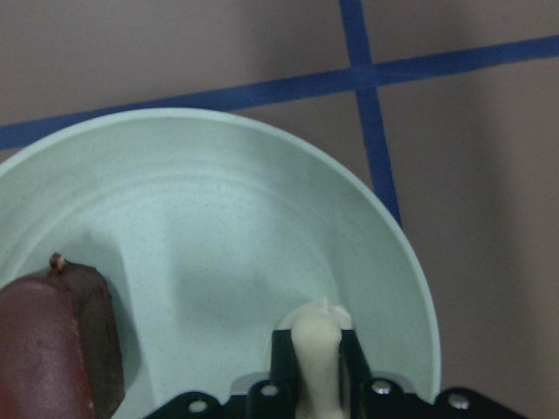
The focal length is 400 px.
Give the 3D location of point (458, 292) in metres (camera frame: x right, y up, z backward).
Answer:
(0.080, -0.038, -0.184)

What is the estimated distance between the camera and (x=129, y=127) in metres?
0.14

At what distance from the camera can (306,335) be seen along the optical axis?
0.14 m

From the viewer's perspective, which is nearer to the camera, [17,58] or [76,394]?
[76,394]

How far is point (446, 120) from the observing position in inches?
7.16

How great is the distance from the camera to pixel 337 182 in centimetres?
15.6

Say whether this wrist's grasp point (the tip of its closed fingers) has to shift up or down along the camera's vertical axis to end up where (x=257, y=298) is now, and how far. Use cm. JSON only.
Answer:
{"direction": "up", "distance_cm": 2.0}

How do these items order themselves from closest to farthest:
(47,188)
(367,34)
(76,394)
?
(76,394) < (47,188) < (367,34)

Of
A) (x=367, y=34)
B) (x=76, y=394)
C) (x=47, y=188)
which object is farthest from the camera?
(x=367, y=34)

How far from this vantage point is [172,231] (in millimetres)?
168

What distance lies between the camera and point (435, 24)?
180 mm

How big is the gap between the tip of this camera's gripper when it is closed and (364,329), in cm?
2.7

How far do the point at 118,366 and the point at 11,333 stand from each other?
0.04m

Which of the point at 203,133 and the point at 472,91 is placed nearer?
the point at 203,133

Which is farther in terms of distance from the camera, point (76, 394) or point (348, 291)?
point (348, 291)

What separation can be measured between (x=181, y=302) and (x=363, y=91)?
0.395 ft

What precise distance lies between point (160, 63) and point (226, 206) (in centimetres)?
6.6

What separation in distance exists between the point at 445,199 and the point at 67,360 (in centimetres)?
16.2

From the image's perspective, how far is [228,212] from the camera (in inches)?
6.68

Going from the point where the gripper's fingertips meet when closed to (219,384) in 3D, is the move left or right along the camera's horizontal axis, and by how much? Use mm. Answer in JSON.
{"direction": "left", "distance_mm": 39}

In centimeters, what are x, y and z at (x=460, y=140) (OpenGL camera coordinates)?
(8.0, 3.1, -18.3)

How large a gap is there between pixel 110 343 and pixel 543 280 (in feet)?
0.63

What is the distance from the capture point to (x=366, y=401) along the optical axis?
0.11 meters

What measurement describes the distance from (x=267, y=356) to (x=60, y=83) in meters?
0.14

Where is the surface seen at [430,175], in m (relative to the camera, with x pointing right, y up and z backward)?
(0.066, 0.015, -0.182)

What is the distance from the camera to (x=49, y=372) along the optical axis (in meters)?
0.13

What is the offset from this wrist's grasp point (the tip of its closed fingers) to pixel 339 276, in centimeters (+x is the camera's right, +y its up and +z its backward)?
(1.2, 3.0, -1.2)
